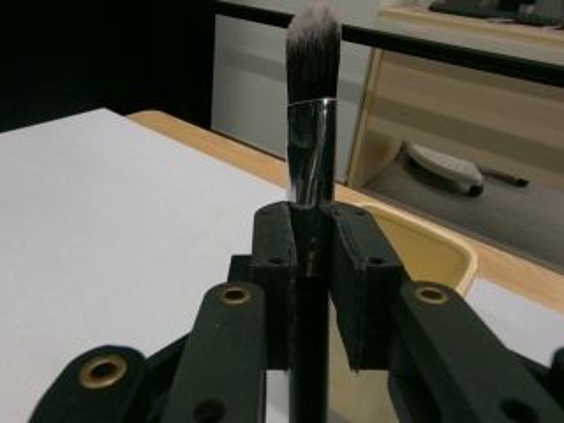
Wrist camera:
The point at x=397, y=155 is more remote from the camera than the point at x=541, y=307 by 1.7 m.
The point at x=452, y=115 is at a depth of 1.3 m.
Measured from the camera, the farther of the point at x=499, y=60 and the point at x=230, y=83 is the point at x=230, y=83.
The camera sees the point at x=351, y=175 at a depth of 1.6 m.
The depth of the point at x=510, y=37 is 1.0 m.
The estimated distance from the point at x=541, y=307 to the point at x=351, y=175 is 1.3 m.
